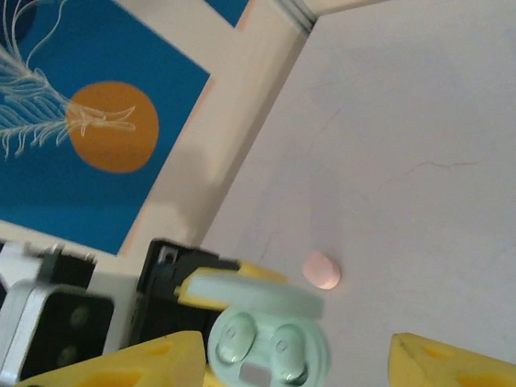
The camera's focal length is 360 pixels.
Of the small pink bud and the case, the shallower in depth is the case.
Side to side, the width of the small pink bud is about 55 millimeters.
